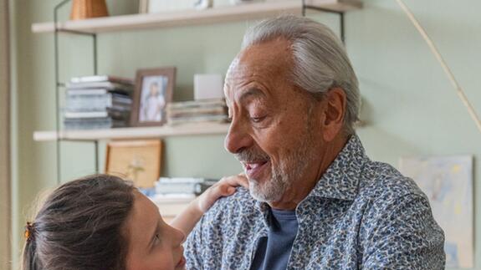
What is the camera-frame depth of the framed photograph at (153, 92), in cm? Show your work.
Opposite edges: (156, 67), (150, 126)
Physical size across the view ≈ 23.9 cm
Size in the image = √((156 - 150)² + (126 - 67)²) = 59 px
Focal length ≈ 1040 px
Distance from the camera = focal length × physical size / size in the image = 1040 × 23.9 / 59 = 421.3 cm
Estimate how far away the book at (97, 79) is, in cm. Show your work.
Opposite edges: (70, 78), (132, 80)
Physical size across the view ≈ 24.6 cm
Size in the image = √((132 - 70)² + (80 - 78)²) = 62 px
Distance from the camera = focal length × physical size / size in the image = 1040 × 24.6 / 62 = 412.6 cm
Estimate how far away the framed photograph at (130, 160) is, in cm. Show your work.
Opposite edges: (104, 163), (164, 163)
Physical size across the view ≈ 24.3 cm
Size in the image = 164 - 104 = 60 px
Distance from the camera = focal length × physical size / size in the image = 1040 × 24.3 / 60 = 421.2 cm
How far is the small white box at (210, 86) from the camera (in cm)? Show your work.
Opposite edges: (193, 86), (223, 86)
Physical size across the view ≈ 11.5 cm
Size in the image = 223 - 193 = 30 px
Distance from the camera = focal length × physical size / size in the image = 1040 × 11.5 / 30 = 398.7 cm
